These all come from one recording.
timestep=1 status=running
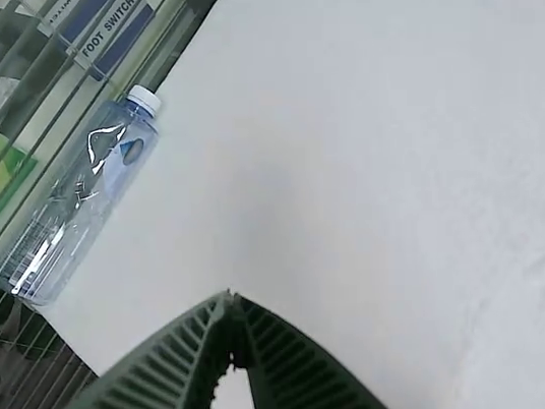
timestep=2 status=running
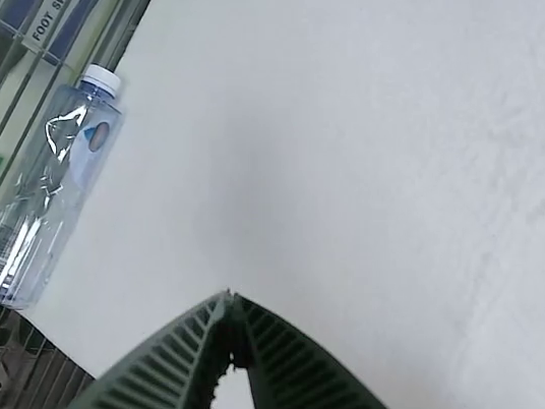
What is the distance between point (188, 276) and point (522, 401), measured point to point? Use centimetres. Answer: ~23.1 cm
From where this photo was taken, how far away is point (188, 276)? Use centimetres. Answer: ~35.5 cm
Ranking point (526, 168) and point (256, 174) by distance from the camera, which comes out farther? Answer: point (256, 174)
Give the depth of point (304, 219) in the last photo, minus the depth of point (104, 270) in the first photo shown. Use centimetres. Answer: -11.3 cm
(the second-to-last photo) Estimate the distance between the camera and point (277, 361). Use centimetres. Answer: ~10.3 cm
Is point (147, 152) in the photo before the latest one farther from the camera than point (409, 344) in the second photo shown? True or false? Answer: true
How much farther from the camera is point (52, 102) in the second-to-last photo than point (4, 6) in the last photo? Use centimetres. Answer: 6.8 cm
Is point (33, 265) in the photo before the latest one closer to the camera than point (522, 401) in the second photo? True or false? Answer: false
